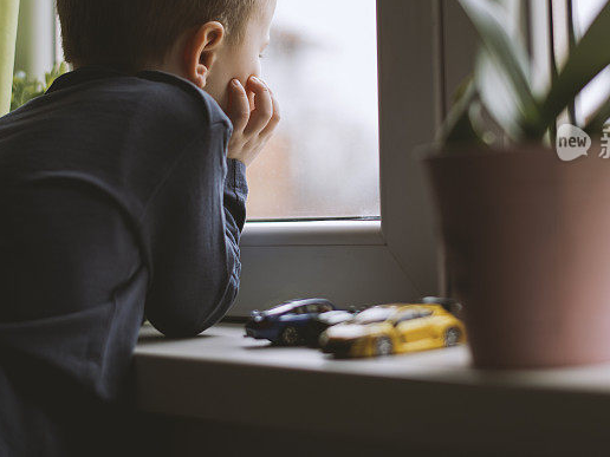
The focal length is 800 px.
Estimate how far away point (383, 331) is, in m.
0.645
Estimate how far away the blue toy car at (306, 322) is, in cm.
72.0
